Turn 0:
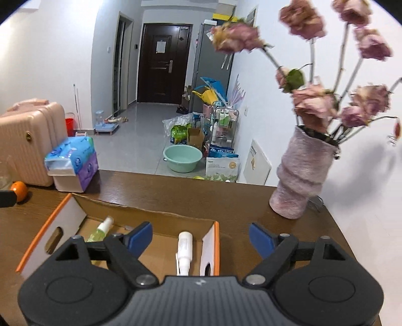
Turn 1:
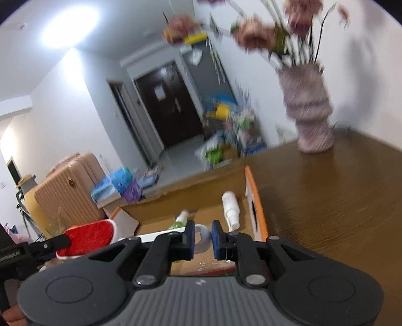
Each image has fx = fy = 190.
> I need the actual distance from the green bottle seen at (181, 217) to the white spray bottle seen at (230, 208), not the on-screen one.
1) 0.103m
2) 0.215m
1)
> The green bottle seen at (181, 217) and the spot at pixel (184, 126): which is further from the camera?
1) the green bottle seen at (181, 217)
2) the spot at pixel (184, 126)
2)
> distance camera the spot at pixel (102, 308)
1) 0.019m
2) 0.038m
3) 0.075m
2)
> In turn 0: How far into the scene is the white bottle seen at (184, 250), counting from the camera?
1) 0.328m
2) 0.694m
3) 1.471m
1)
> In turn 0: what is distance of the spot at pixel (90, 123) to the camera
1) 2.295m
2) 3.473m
1)
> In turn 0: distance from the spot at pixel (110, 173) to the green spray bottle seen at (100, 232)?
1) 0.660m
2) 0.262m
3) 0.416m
2)
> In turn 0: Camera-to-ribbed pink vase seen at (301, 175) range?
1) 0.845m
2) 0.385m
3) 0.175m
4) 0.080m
2)
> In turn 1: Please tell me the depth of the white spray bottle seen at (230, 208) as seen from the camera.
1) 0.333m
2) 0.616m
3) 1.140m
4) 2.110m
1)
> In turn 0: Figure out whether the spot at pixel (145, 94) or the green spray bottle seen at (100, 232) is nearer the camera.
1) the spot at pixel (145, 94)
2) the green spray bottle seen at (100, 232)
2)
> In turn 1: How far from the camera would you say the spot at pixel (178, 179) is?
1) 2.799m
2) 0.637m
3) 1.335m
1)
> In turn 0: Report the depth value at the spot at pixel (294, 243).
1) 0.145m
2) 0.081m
2)
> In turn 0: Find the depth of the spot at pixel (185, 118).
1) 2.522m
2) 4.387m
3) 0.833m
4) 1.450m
1)
